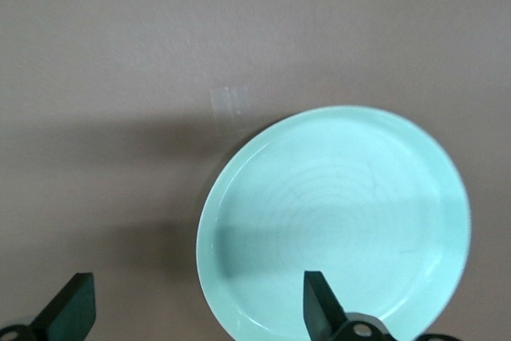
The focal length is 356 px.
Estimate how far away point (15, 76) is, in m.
0.217
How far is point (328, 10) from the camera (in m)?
0.226
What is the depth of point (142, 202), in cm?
23.9
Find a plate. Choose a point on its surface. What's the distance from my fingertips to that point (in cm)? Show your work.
Where the fingertips would meet: at (199, 279), depth ≈ 16.4 cm
Plate: at (334, 229), depth ≈ 25.0 cm
Forward = object depth - fingertip depth = 25.0 - 16.4 = 8.6 cm
Right of the fingertips ≈ 9.0 cm
Down from the fingertips ≈ -0.3 cm
Distance = √(forward² + right² + down²) = √(8.6² + 9.0² + (-0.3)²) = 12.5 cm
